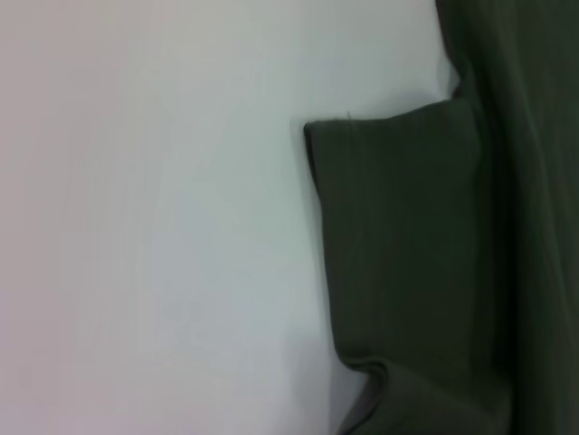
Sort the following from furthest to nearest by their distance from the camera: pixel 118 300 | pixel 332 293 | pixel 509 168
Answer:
pixel 509 168, pixel 332 293, pixel 118 300

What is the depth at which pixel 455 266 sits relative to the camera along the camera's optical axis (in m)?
0.230

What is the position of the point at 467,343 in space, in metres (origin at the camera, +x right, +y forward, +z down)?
(0.074, 0.223, 0.049)

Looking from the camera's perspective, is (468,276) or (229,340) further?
(468,276)

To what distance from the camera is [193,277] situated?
0.606 ft

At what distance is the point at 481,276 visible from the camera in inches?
9.25

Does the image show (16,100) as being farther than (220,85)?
No

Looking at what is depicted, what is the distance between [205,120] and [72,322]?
83 mm

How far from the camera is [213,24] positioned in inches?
8.37

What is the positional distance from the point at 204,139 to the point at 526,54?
7.11 inches

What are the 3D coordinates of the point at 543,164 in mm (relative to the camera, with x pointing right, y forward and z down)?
(113, 243, -25)

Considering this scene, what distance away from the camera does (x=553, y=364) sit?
0.704 ft

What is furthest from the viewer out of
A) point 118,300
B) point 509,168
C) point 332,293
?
point 509,168

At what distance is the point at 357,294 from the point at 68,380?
0.338ft

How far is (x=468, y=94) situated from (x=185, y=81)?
131 mm

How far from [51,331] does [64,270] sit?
0.060 feet

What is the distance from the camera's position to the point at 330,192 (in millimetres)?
214

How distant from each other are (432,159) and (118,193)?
5.21 inches

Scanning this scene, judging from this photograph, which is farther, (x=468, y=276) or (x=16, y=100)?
(x=468, y=276)

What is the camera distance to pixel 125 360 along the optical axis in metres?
0.169

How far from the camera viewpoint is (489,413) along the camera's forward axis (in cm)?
20.7

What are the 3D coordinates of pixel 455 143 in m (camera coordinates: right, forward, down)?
(0.075, 0.243, -0.034)

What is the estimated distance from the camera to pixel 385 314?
8.27 inches
